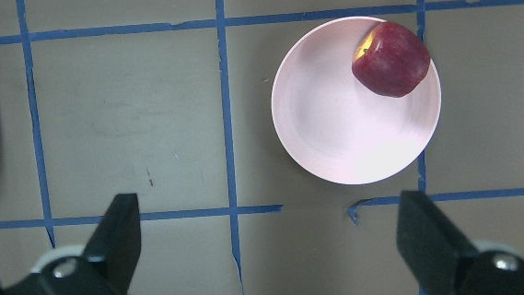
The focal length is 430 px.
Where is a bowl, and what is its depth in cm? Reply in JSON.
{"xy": [351, 135], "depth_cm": 52.8}
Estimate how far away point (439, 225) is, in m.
0.12
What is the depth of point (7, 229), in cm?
55.3
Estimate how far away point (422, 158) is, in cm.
53.6
